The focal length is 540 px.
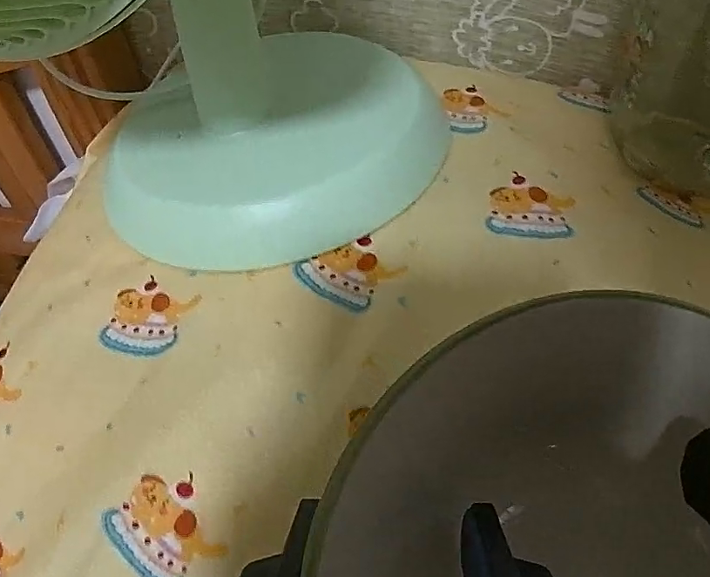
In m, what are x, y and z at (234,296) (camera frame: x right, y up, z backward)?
(-0.046, -0.002, -0.204)

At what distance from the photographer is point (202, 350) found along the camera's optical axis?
19.0 cm

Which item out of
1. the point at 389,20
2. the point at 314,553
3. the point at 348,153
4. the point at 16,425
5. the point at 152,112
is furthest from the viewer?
the point at 389,20

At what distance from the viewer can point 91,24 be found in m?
0.123

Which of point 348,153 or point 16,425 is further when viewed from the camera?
point 348,153

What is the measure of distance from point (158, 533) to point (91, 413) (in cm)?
5.5

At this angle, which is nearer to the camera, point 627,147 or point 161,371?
point 161,371

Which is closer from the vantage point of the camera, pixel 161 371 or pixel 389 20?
pixel 161 371

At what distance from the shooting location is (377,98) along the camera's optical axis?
0.794 ft

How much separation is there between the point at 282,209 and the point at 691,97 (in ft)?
0.578

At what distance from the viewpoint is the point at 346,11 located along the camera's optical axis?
11.70 inches

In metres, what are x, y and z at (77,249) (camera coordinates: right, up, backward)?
(-0.130, 0.022, -0.229)

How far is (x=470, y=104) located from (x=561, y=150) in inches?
2.13

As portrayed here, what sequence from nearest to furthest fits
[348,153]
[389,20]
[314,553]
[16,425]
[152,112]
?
[314,553], [16,425], [348,153], [152,112], [389,20]

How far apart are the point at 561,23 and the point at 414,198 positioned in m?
0.149

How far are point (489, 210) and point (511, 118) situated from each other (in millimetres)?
70

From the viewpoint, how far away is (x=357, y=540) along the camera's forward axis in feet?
0.284

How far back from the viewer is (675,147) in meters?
0.204

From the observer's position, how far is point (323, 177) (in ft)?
0.710

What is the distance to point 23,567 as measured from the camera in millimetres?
144

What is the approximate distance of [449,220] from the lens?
0.220 m

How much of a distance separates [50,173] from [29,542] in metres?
0.415

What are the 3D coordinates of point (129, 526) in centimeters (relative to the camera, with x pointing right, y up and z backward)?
(-7.6, -7.5, -15.3)
